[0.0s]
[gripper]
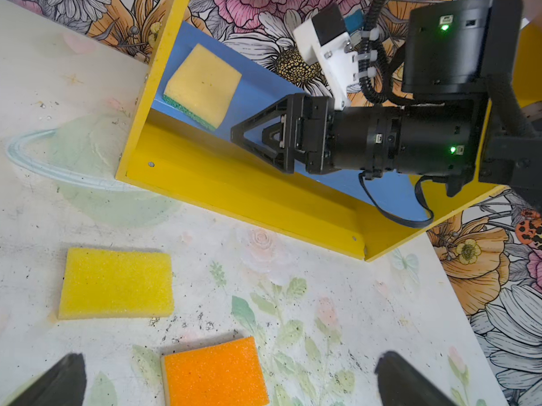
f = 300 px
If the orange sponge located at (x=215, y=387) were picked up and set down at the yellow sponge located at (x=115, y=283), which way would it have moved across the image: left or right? left
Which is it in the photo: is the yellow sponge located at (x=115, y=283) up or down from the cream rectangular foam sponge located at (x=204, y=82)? down
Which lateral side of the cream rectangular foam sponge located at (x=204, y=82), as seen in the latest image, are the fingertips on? right
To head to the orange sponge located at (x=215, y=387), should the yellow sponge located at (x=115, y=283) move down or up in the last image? down
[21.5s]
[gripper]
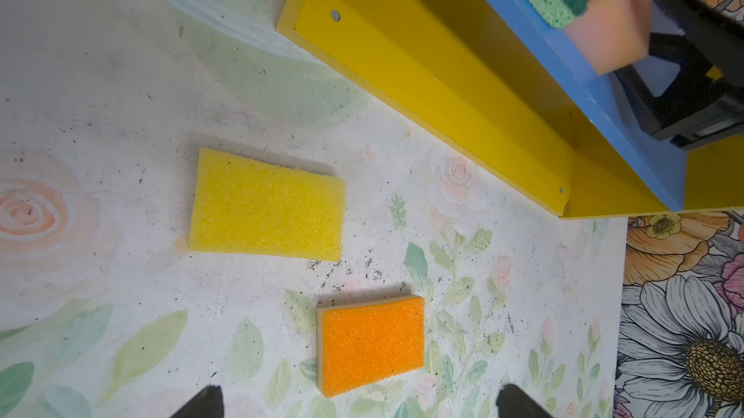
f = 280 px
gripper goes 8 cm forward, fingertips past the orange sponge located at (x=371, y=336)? no
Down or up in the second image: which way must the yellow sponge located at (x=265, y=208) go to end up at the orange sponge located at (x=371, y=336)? down
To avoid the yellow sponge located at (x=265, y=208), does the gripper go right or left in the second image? right
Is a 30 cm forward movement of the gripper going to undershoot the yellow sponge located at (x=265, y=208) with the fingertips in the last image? no
